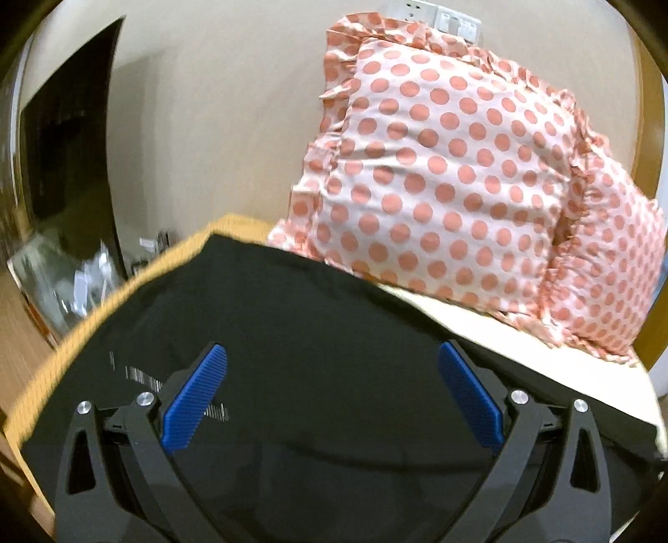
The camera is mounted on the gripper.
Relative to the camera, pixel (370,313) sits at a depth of 30 cm.
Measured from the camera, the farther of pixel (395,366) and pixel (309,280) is pixel (309,280).
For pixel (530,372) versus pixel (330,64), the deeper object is pixel (330,64).
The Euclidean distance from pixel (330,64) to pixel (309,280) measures 38 cm.
